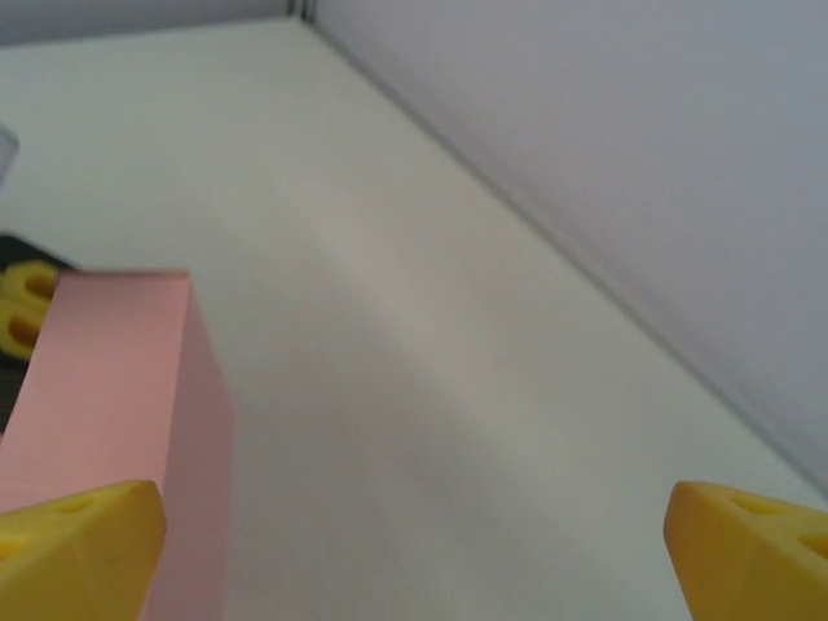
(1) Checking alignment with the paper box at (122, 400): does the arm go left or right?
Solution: Left
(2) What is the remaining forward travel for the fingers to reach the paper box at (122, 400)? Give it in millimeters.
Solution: 56 mm
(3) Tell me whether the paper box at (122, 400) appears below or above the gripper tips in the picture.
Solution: Above
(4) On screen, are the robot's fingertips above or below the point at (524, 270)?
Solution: Below
